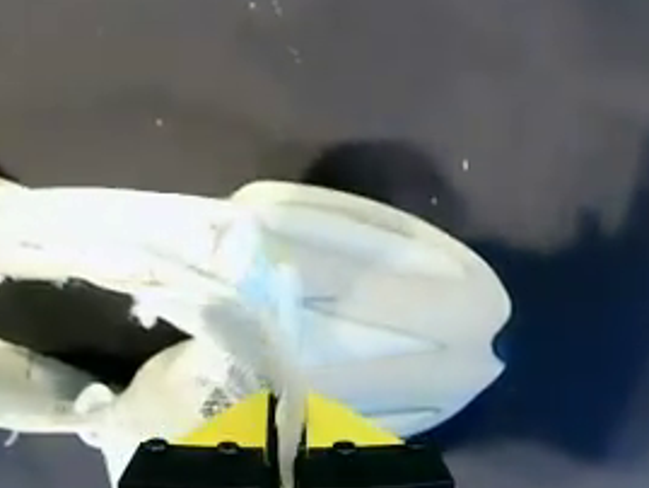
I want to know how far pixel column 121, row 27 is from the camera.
21.1 cm
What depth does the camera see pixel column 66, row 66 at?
21.1 cm
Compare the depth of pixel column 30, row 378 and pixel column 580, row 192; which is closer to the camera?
Pixel column 30, row 378
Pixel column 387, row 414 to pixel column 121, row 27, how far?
20.2 cm
